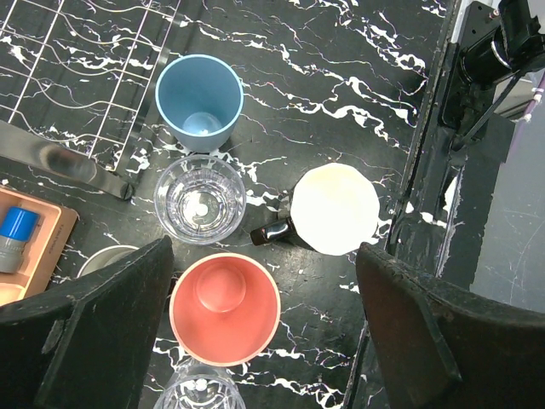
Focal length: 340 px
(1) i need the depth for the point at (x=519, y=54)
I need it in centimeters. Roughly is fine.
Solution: 37 cm.
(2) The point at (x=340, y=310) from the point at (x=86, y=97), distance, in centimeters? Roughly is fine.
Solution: 39 cm.
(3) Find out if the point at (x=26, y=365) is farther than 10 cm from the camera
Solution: No.
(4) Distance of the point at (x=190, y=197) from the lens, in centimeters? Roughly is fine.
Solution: 38 cm.
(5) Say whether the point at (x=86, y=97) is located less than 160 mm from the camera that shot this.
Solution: No.
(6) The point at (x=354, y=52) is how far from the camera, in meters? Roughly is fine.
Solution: 0.45 m.
